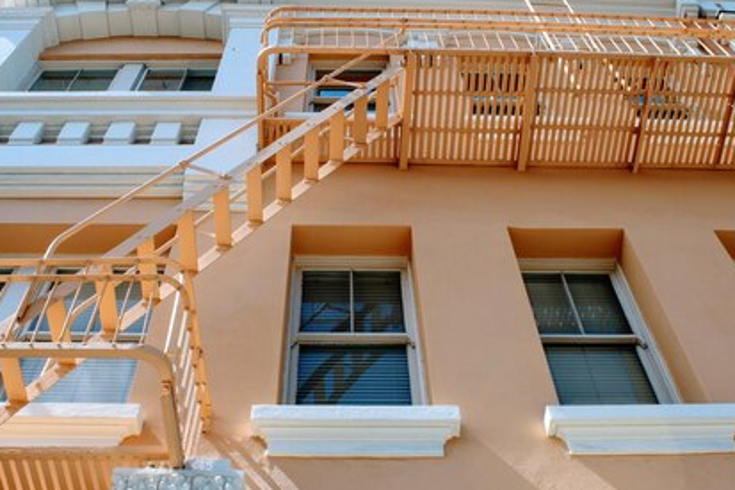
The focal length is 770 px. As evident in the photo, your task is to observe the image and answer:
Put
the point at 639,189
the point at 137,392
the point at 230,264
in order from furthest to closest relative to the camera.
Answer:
the point at 639,189
the point at 230,264
the point at 137,392

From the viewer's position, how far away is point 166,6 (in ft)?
38.9

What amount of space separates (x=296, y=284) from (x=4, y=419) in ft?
10.2

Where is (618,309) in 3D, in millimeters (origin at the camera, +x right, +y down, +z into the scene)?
(2272, 582, 7010)

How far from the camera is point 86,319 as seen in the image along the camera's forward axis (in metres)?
6.58

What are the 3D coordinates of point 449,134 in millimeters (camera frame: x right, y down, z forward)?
(841, -1131, 8013)

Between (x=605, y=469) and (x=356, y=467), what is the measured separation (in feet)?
5.33

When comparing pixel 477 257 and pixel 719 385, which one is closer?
pixel 719 385

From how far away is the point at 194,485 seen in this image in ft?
13.8

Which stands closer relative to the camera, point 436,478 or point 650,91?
point 436,478

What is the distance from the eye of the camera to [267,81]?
334 inches

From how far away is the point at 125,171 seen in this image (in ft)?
25.7

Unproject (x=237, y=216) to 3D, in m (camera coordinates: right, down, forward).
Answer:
(-1.24, -0.27, 7.41)

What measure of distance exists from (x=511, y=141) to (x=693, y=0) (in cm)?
607

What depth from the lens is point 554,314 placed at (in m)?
6.97

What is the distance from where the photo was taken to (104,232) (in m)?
7.31

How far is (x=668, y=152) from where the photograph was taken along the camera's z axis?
8.10m

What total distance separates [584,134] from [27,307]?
5.60 metres

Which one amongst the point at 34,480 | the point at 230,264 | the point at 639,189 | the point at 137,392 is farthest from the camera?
the point at 639,189

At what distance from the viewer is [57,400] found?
585 centimetres

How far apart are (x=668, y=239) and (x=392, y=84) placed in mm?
3166

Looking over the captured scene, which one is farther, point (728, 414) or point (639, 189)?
point (639, 189)

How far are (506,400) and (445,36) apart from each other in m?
6.68
